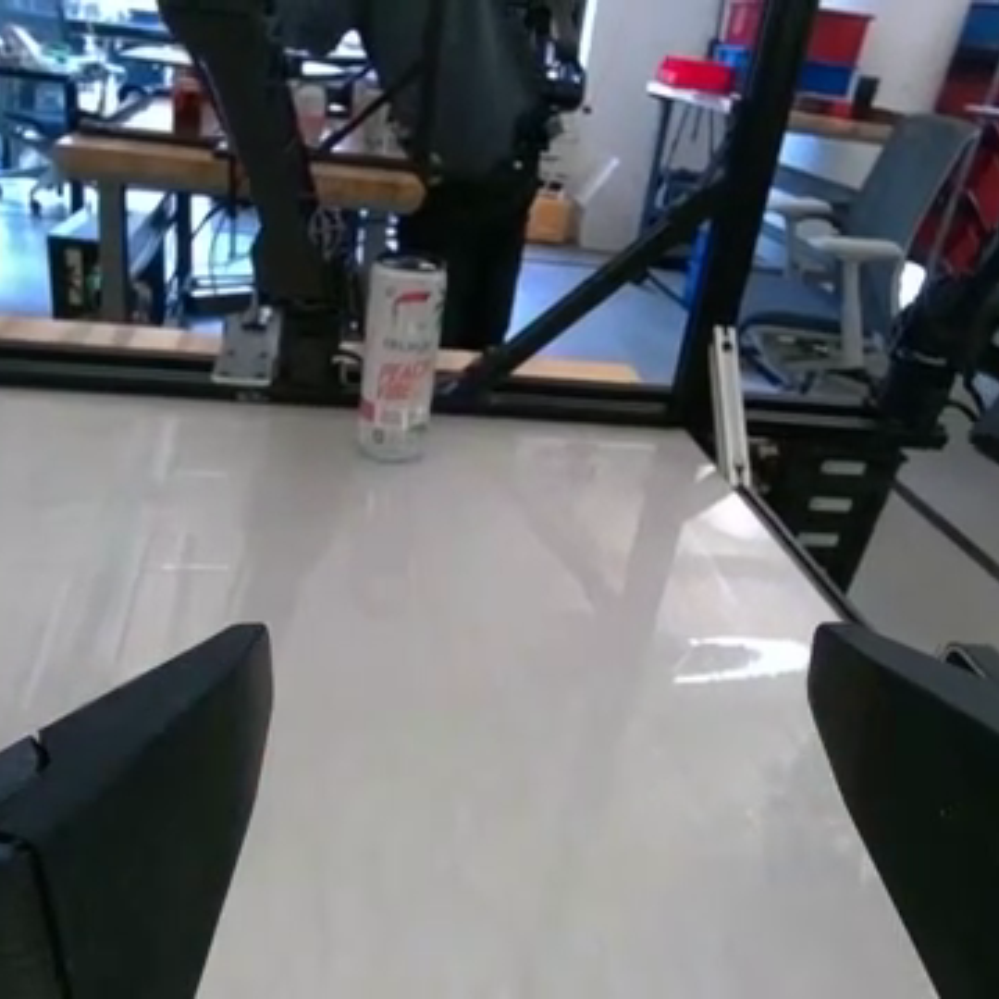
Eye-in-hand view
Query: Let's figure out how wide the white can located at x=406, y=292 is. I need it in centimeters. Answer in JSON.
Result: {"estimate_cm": 5.5}
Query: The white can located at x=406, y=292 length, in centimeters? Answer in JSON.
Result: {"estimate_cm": 16.7}
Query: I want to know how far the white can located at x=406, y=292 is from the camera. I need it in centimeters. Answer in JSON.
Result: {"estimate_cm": 68.3}
